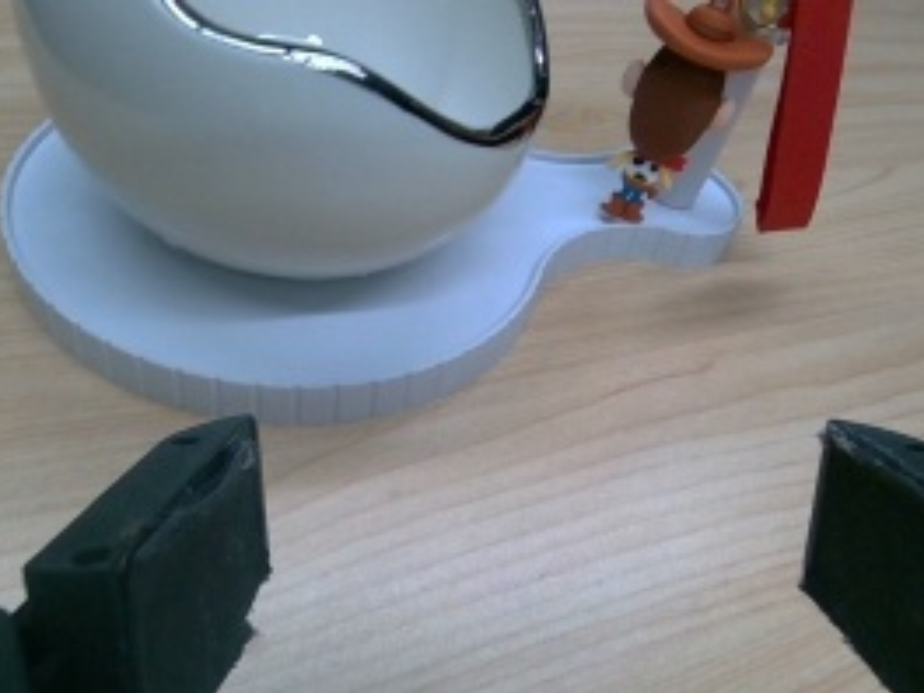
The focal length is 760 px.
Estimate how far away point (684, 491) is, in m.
0.218
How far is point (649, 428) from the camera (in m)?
0.232
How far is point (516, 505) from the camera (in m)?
0.204
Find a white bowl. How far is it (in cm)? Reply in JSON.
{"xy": [302, 131], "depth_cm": 15.9}
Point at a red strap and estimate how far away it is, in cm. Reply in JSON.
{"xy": [803, 180], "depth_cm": 25.9}
